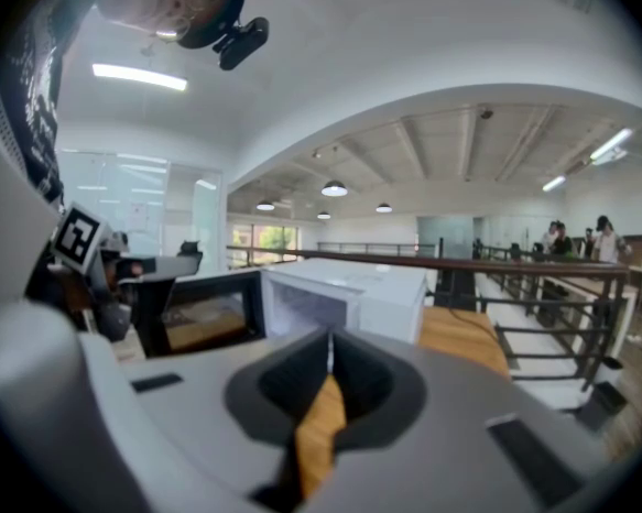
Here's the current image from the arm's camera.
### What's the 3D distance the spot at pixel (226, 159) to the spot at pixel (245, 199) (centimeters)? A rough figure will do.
257

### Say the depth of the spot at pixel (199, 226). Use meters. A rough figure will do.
2.73

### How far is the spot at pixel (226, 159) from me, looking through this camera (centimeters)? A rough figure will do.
258

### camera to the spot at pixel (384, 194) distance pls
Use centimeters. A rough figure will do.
515

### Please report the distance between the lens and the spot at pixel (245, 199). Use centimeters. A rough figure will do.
504

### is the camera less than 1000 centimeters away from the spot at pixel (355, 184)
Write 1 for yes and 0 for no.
1

